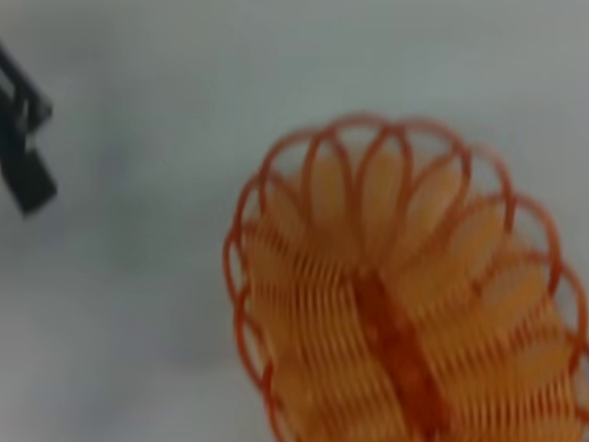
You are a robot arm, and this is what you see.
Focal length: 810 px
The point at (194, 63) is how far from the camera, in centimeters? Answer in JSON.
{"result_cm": 41.6}
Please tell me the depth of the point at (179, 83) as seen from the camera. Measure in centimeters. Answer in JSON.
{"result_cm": 40.9}
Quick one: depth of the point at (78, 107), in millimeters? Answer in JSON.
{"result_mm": 403}
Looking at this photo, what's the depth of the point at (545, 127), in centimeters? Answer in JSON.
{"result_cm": 39.0}
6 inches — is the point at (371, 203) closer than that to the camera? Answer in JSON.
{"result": false}
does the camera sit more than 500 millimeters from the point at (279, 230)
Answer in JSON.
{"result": false}
